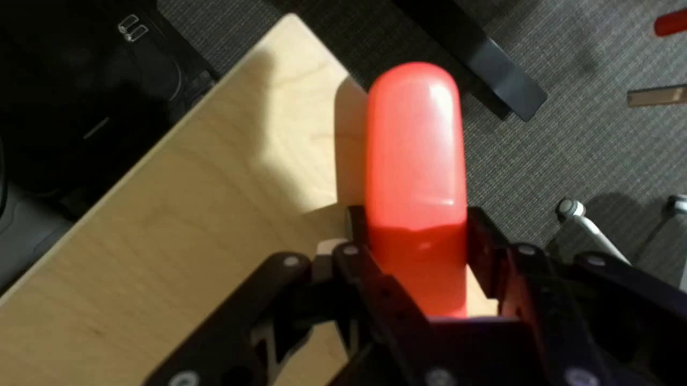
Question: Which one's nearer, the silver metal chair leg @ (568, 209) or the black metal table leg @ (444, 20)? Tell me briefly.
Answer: Pretty sure it's the black metal table leg.

